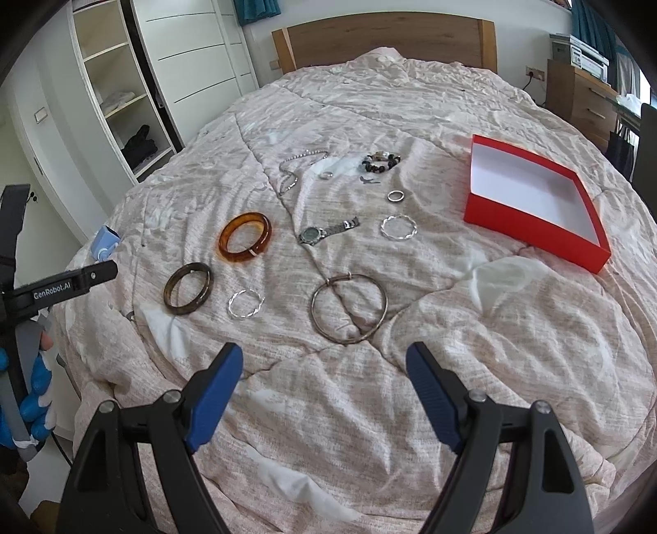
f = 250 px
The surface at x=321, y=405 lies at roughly 6 in from the camera.
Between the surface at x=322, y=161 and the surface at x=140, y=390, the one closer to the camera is the surface at x=140, y=390.
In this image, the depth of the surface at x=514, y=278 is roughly 7 in.
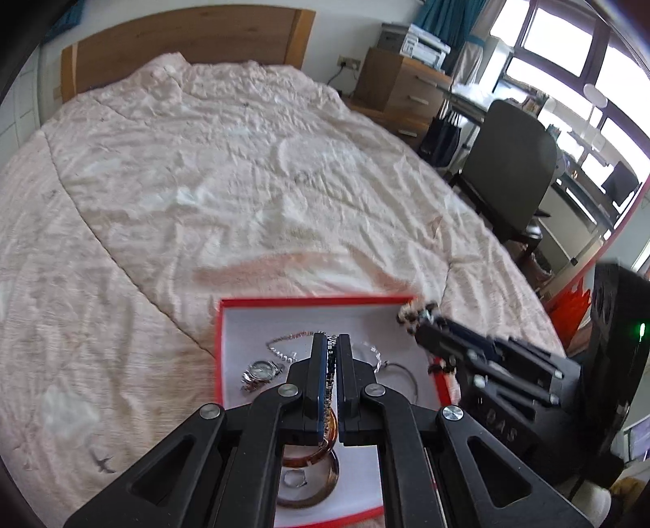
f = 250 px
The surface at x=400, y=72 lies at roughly 42 in from the camera.
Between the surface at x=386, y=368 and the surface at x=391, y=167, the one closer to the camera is the surface at x=386, y=368.
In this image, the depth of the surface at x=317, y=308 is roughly 10 in.
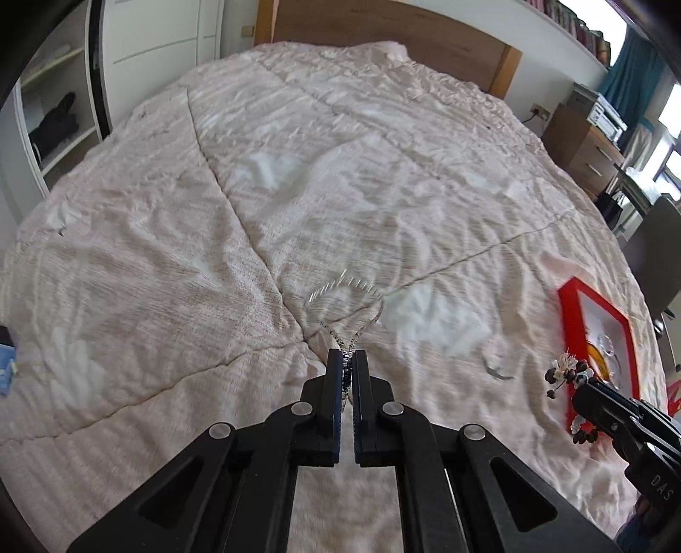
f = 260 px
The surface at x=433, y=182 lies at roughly 13 in from the camera.
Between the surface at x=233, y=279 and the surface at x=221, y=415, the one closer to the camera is the surface at x=221, y=415.
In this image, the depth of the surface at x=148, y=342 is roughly 6 in.
